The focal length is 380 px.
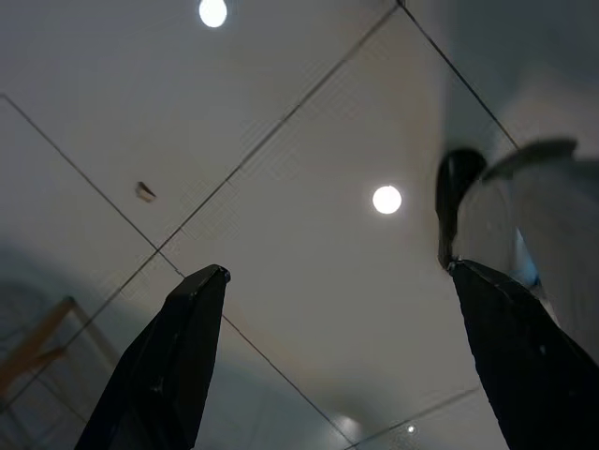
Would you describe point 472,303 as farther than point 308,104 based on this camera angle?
No

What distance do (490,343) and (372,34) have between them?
1.806 ft

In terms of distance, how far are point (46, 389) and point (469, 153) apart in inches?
41.24

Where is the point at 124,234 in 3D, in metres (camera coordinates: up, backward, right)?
(-0.018, -0.728, -0.347)

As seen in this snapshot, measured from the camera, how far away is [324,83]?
1.891 ft

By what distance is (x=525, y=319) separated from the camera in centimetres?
7.6

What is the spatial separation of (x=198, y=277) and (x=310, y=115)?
1.741 feet

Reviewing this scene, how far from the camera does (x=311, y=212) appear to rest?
0.642m

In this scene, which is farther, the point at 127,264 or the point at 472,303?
the point at 127,264

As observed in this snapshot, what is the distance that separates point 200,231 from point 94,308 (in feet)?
1.038

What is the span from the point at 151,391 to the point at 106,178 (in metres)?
0.731

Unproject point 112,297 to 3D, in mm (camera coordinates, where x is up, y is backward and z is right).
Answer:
(-148, -777, -393)

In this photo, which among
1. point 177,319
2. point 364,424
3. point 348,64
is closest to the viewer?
point 177,319

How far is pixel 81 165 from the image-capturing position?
707mm

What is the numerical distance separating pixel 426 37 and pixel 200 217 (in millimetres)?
466

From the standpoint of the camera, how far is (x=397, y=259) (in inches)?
25.40

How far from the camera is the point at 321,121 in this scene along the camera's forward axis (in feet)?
1.944

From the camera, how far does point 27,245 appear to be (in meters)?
0.791

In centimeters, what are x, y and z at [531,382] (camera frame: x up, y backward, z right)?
(-3.0, -7.3, 4.4)

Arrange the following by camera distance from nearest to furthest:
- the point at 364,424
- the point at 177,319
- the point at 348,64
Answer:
the point at 177,319 → the point at 348,64 → the point at 364,424

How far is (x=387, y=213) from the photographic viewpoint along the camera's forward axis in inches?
24.51

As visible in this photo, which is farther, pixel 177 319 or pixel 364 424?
pixel 364 424

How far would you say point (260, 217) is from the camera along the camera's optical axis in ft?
2.176
